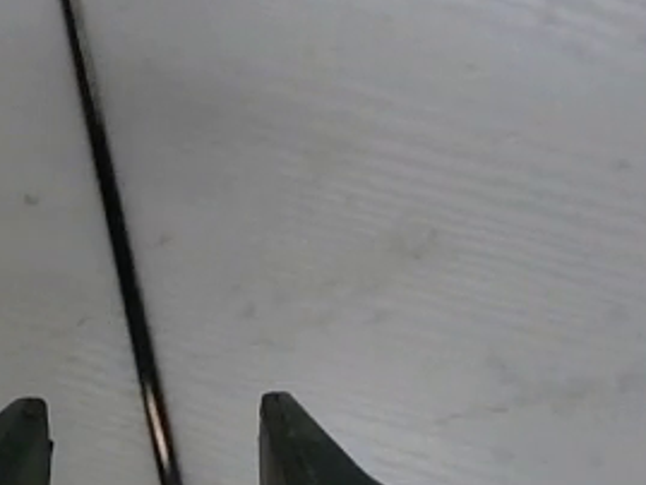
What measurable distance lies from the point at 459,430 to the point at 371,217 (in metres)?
0.061

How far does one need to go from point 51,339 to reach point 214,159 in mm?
60

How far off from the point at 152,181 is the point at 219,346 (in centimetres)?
4.4

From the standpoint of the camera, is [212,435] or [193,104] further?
[212,435]

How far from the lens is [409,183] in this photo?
228mm

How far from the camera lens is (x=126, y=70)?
0.704ft

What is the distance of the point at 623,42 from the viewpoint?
0.742 feet

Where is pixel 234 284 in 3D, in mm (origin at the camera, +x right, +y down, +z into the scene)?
(-22, 10, 230)

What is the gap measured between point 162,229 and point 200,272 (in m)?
0.014

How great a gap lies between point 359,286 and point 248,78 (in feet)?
0.186

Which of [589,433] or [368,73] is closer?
[368,73]

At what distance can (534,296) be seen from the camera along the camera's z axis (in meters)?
0.239

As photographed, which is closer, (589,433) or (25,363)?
(25,363)

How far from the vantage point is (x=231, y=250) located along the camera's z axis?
0.228 metres

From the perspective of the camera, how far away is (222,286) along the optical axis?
0.230 metres

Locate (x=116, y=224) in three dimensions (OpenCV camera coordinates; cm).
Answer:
(-4.9, -0.4, 22.2)

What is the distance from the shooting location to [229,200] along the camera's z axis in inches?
8.85

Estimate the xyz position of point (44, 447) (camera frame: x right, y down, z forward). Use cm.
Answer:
(-4.1, 3.0, 13.3)

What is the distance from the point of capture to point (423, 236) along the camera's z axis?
232 millimetres

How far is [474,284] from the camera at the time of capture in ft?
0.775

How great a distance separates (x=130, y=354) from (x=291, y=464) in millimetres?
130
